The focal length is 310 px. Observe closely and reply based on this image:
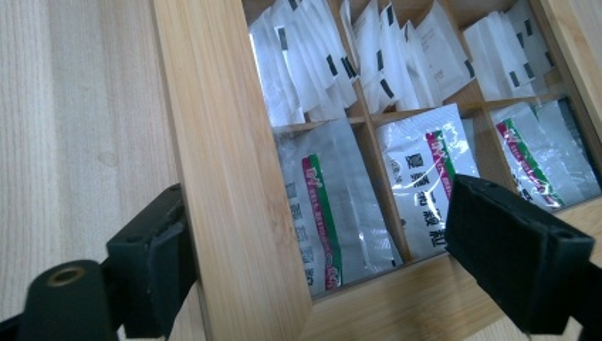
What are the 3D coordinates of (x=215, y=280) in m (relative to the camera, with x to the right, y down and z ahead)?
(-0.019, 0.024, 0.067)

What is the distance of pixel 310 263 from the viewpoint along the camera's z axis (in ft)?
0.39

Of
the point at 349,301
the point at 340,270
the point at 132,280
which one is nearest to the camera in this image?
the point at 132,280

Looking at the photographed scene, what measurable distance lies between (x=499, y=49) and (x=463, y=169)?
103 mm

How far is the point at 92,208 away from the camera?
0.16 metres

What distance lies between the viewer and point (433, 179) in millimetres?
139

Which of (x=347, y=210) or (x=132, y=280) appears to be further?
(x=347, y=210)

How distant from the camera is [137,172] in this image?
170 millimetres

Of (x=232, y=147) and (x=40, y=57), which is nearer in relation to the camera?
(x=232, y=147)

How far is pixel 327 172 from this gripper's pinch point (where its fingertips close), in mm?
12

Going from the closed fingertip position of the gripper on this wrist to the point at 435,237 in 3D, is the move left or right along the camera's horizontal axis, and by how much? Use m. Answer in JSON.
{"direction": "right", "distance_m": 0.049}

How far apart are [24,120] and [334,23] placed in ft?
0.55

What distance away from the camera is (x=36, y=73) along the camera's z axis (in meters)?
0.17

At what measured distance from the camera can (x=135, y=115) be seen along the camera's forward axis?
17.8 cm

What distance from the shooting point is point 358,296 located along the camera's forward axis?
0.08 metres

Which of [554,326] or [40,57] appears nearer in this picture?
[554,326]

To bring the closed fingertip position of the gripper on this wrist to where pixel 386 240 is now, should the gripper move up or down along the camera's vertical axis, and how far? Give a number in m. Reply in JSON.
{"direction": "down", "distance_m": 0.021}

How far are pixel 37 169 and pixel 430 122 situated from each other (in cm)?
19.7

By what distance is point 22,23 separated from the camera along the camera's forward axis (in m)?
0.17

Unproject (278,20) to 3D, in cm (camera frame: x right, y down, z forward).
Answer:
(-1.0, -6.7, 13.8)

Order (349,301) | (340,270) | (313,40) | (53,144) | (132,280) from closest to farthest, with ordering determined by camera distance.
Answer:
(132,280)
(349,301)
(340,270)
(313,40)
(53,144)

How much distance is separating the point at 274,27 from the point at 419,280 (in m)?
0.12

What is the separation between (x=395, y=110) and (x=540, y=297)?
99mm

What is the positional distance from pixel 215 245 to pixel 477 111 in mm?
150

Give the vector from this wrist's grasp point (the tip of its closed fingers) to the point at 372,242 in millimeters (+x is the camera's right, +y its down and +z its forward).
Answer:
(19, 21, 6)

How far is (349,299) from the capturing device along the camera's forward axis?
80 millimetres

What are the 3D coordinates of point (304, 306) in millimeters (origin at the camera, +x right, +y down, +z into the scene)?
(1, 33, 74)
